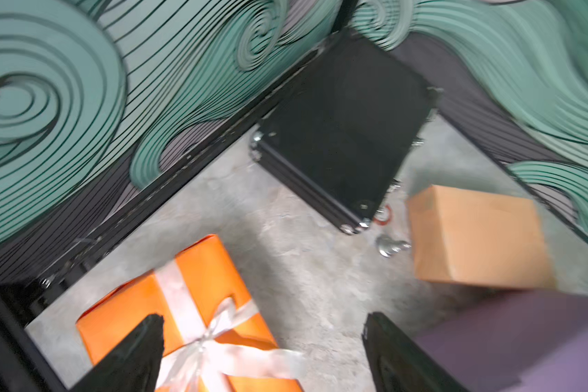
[request] What's the forward offset of the white ribbon bow from the fingertips along the tool axis?
[reply] Looks like 0.057 m.
[request] How far left or right should I steer the arm to line up with the white ribbon bow?
[reply] Roughly 0.052 m left for the white ribbon bow.
[request] The orange box @ <476, 232>: left or right of the hand?
[reply] Going by the photo, right.
[request] up or down in the cam view to aim at the white ribbon bow
[reply] It's down.
